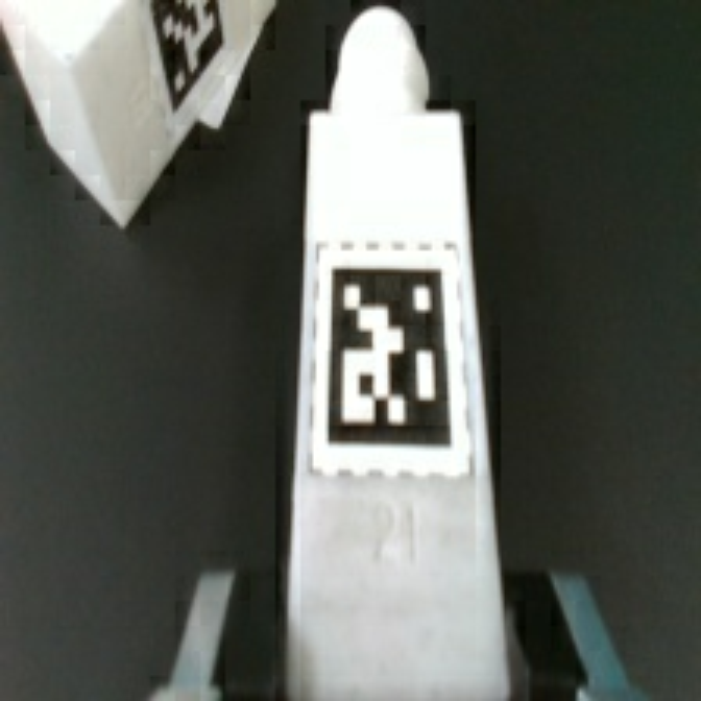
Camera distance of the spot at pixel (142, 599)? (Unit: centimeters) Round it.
10cm from the camera.
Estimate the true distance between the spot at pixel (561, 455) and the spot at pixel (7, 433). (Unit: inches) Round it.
Just about 5in.
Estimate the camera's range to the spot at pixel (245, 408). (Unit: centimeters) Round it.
Maybe 11cm.
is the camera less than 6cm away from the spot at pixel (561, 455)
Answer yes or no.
no
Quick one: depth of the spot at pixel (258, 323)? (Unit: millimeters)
Close to 119mm.
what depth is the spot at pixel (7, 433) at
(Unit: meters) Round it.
Maybe 0.11m.
